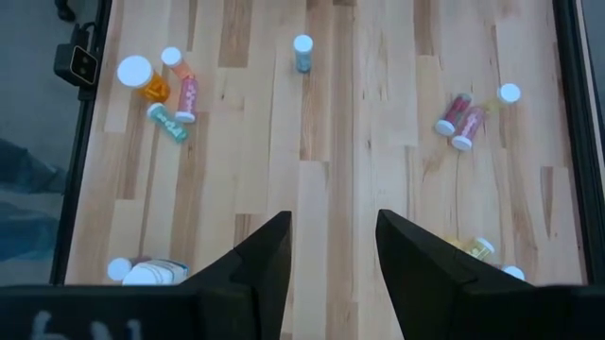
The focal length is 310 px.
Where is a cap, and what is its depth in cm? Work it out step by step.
Location: (135, 70)
Endpoints: (117, 71), (152, 71)
Size in the image = 152 - 117 = 35 px
Physical size ~ 4.7 cm
Distance from the camera = focal length * physical size / size in the image = 310 * 4.7 / 35 = 41.6 cm
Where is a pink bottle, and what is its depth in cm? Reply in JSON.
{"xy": [474, 118], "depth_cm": 45.4}
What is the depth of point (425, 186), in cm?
44.2
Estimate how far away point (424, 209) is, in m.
0.436
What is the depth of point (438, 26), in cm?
48.9
